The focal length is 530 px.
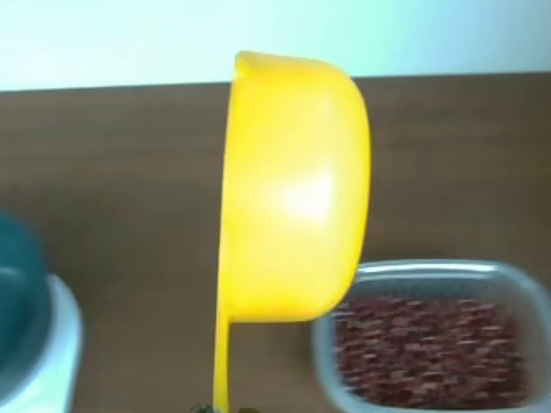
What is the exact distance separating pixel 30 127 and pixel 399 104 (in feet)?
1.371

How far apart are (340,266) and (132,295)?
1.328 ft

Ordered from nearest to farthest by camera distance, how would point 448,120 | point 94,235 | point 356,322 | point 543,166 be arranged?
1. point 356,322
2. point 94,235
3. point 543,166
4. point 448,120

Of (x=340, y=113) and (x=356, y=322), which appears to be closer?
(x=340, y=113)

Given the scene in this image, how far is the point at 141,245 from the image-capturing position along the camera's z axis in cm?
50.2

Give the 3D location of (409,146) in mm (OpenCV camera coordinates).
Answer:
(136, -61, 566)

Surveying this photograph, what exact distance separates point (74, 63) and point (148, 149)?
0.481 feet

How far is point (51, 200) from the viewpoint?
53.5 cm

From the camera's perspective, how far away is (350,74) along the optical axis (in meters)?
0.626

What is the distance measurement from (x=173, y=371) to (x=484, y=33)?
463 mm

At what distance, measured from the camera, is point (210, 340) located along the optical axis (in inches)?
17.43

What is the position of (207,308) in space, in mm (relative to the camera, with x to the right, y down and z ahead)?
(-60, 90, 461)

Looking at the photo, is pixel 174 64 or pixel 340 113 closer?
pixel 340 113

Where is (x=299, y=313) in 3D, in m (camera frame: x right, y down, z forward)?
(0.004, 0.020, 0.100)

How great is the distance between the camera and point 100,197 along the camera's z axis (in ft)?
1.761

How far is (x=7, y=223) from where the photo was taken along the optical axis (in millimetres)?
399

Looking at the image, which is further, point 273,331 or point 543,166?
point 543,166

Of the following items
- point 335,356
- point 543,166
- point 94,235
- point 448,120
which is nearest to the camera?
point 335,356

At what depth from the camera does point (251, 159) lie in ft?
0.296

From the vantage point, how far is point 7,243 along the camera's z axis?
41.5cm

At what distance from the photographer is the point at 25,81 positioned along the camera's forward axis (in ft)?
2.073

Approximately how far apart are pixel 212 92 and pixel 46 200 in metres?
0.224

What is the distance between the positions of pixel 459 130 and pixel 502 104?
2.47 inches
